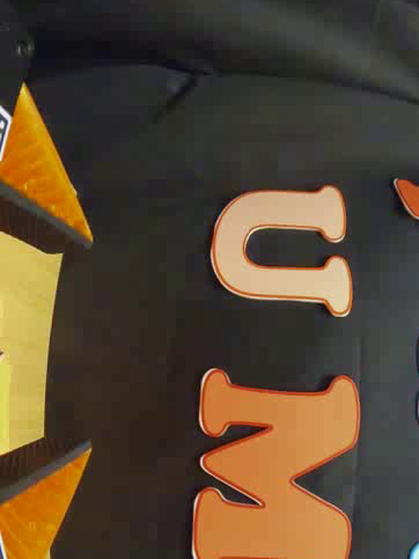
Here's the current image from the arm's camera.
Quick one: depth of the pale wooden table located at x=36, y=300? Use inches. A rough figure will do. roughly 26 inches
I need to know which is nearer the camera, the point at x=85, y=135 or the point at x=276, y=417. the point at x=276, y=417
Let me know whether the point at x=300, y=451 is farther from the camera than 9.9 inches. yes
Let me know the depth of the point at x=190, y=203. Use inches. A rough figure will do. roughly 32 inches
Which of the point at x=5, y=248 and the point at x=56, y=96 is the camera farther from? the point at x=56, y=96
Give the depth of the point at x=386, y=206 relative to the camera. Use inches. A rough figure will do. roughly 29 inches
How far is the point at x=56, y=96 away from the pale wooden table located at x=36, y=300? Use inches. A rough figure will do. roughly 23 inches
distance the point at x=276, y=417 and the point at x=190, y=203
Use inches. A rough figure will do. roughly 19 inches
